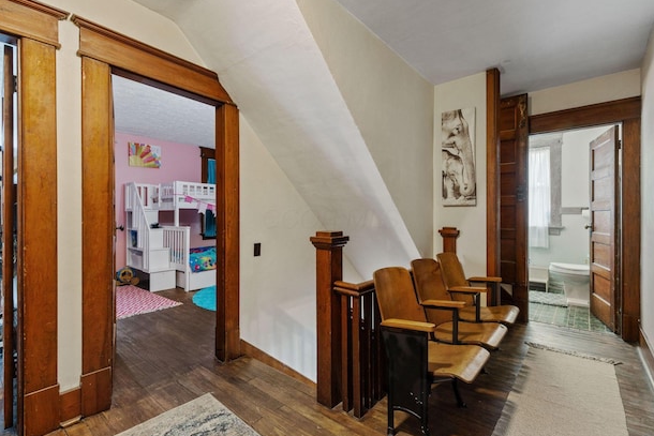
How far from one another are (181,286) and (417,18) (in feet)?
15.4

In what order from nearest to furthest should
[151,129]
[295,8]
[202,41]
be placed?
[295,8], [202,41], [151,129]

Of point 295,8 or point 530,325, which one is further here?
point 530,325

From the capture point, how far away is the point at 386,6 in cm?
207

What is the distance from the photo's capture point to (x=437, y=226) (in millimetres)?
3327

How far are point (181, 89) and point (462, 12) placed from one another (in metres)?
1.97

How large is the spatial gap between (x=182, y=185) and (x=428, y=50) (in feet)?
13.6

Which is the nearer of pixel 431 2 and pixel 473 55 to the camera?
pixel 431 2

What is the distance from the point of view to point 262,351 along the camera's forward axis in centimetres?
264

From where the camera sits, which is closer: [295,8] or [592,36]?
[295,8]

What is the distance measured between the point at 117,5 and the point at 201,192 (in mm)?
3806

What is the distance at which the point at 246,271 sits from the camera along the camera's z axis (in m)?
2.58

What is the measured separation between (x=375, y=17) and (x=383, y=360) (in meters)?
2.32

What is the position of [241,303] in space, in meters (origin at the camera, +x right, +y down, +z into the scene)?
(-0.69, 0.69, 2.55)

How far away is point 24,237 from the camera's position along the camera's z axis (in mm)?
1548

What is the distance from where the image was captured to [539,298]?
178 inches

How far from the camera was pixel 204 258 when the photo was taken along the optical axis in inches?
199

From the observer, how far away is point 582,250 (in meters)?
4.90

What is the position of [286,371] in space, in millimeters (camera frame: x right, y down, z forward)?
(-319, 1229, 2523)

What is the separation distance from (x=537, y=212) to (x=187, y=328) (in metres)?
5.55

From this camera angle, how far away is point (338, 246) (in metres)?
1.89

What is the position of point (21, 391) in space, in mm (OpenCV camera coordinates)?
(-1501, 856, 1567)

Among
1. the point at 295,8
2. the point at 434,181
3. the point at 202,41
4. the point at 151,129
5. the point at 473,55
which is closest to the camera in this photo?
the point at 295,8
